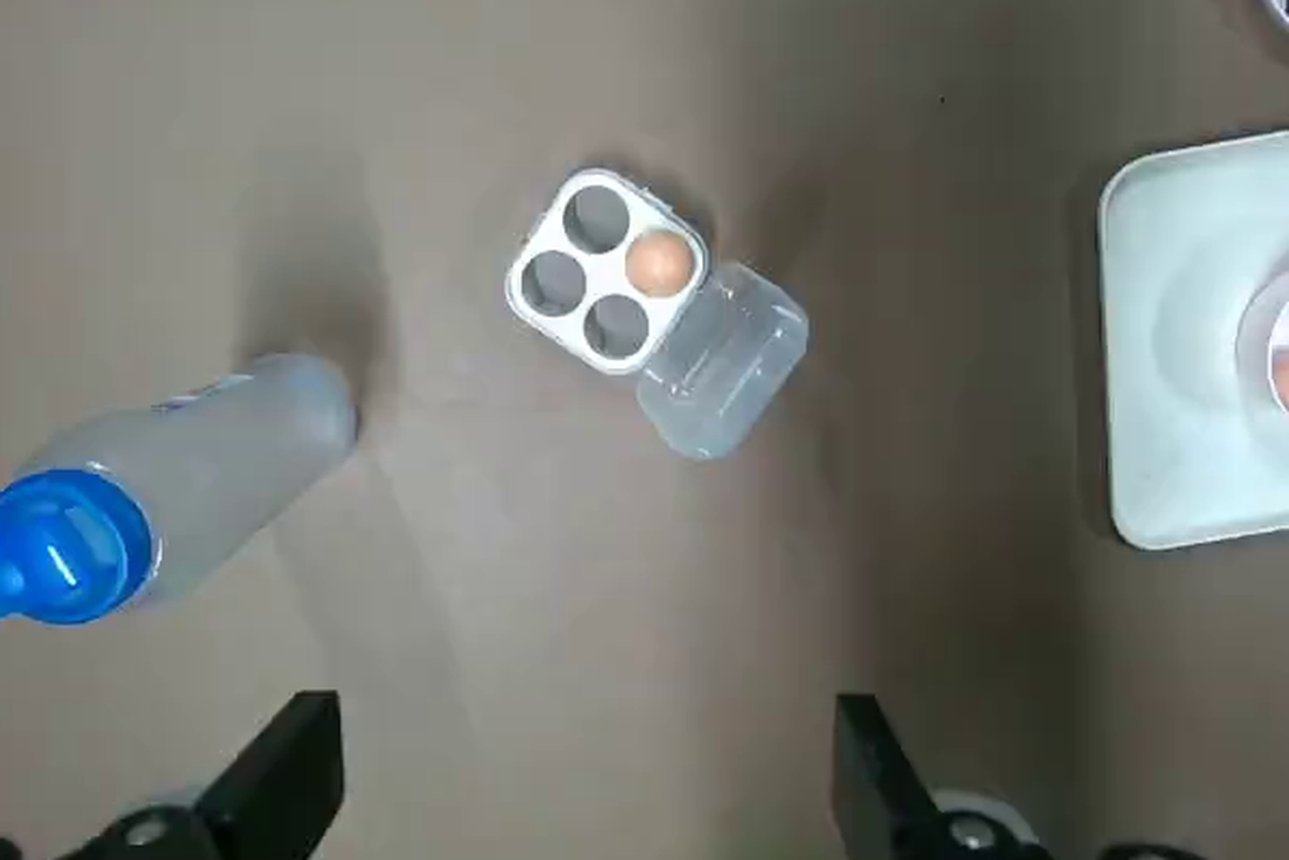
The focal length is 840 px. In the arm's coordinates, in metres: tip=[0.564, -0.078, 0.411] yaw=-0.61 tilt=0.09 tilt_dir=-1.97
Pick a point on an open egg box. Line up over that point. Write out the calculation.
Open egg box: pixel (606, 298)
Where the gripper would land: (623, 378)
Gap right in the picture ~ -0.010 m
Gap up in the picture ~ 0.054 m
Picture right, in the arm's axes = (cos(yaw), sin(yaw)) = (cos(-0.61), sin(-0.61)) = (0.820, -0.573)
Picture up, in the arm's axes = (-sin(yaw), cos(yaw)) = (0.573, 0.820)
Move = gap right * picture right + gap up * picture up = -0.010 * (0.820, -0.573) + 0.054 * (0.573, 0.820) = (0.023, 0.050) m
Goal = tip + move = (0.564, -0.078) + (0.023, 0.050) = (0.587, -0.028) m
Length of the move = sqrt(0.023**2 + 0.050**2) = 0.055 m
Lined up to begin with (within 0.02 m)? 0.055 >= 0.02, so no
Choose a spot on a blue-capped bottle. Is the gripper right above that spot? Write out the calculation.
Blue-capped bottle: pixel (162, 498)
Where the gripper would land: (623, 378)
Gap right in the picture ~ -0.191 m
Gap up in the picture ~ -0.018 m
Picture right, in the arm's axes = (cos(yaw), sin(yaw)) = (cos(-0.61), sin(-0.61)) = (0.820, -0.573)
Picture up, in the arm's axes = (-sin(yaw), cos(yaw)) = (0.573, 0.820)
Move = gap right * picture right + gap up * picture up = -0.191 * (0.820, -0.573) + (-0.018) * (0.573, 0.820) = (-0.167, 0.095) m
Goal = tip + move = (0.564, -0.078) + (-0.167, 0.095) = (0.397, 0.017) m
Length of the move = sqrt((-0.167)**2 + 0.095**2) = 0.192 m
Lined up (within 0.02 m)? 0.192 >= 0.02, so no
